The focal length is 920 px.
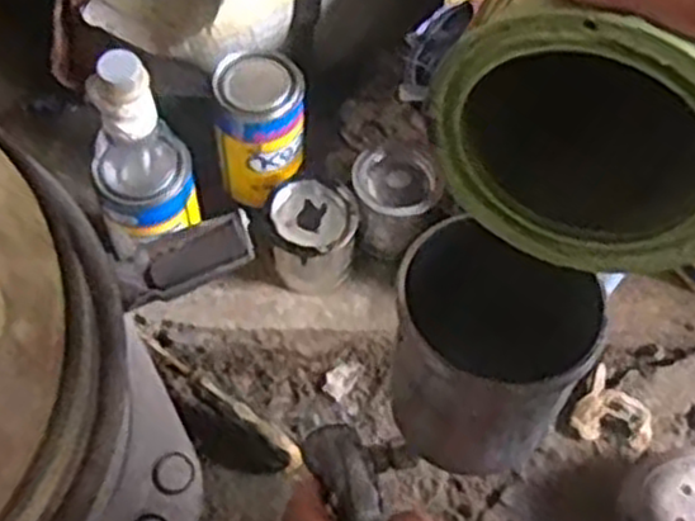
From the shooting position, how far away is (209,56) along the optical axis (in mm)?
746

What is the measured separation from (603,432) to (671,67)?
54.7cm

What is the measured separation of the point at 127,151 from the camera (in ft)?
2.025

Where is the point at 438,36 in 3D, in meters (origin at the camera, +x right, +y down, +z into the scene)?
(0.069, -0.172, 0.698)

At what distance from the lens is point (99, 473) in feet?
1.509

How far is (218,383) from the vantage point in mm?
772

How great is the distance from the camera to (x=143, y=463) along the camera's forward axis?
668 millimetres

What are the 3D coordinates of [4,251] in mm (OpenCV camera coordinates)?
(-137, -4, 364)

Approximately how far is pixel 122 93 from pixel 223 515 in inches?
13.85

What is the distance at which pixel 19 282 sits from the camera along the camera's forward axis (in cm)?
36.7

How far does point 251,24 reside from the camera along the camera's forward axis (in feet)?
2.424

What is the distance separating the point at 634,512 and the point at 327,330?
10.53 inches

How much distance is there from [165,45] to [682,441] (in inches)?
21.09

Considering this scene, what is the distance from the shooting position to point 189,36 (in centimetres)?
73.5

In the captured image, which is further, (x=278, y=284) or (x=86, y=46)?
(x=86, y=46)

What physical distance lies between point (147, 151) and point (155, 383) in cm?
19.3

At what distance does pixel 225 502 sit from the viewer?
740mm

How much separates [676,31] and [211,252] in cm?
35.5

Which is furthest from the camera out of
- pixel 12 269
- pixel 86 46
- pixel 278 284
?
pixel 86 46

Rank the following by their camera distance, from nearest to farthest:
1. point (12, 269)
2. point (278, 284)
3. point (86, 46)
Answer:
point (12, 269) → point (278, 284) → point (86, 46)

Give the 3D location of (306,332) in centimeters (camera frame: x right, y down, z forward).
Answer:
(-3.4, 5.8, 75.5)
